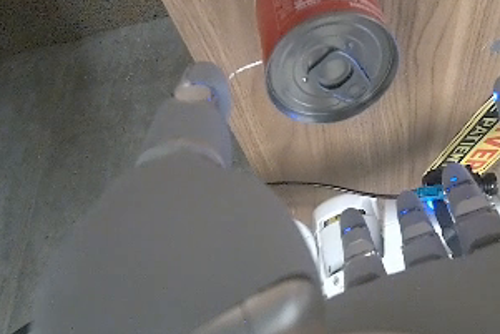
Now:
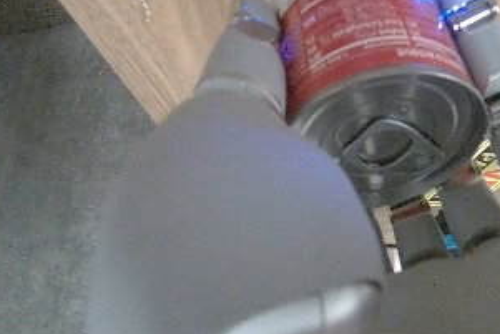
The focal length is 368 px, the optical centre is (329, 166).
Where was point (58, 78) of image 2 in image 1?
[88, 84]
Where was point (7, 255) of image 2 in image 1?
[44, 244]
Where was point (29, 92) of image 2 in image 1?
[61, 97]
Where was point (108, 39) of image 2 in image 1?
[177, 0]
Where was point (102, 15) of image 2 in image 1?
out of view
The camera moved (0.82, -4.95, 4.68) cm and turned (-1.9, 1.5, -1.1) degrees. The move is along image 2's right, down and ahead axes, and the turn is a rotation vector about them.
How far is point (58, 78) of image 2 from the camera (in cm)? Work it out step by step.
Same point in image 1: (88, 84)
Lens distortion: small, but non-square pixels can throw off triangulation
Depth ~ 101.9 cm
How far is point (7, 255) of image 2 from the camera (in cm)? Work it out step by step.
Same point in image 1: (44, 244)
Lens distortion: small, but non-square pixels can throw off triangulation
Depth ~ 79.5 cm
